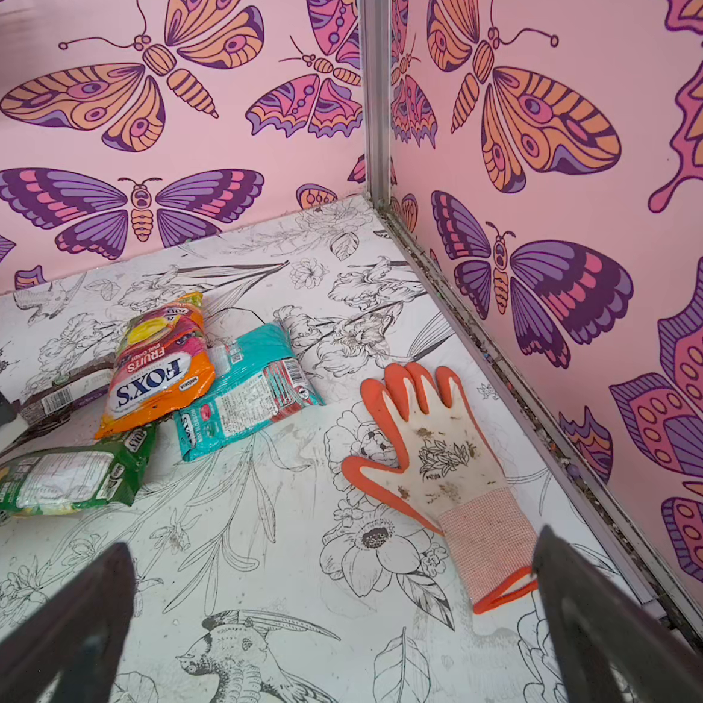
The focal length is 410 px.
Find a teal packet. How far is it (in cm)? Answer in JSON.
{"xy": [248, 399], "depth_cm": 43.0}
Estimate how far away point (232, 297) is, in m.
0.577
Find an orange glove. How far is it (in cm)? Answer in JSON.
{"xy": [435, 456], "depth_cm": 37.1}
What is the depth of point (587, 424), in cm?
40.4
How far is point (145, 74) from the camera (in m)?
0.554
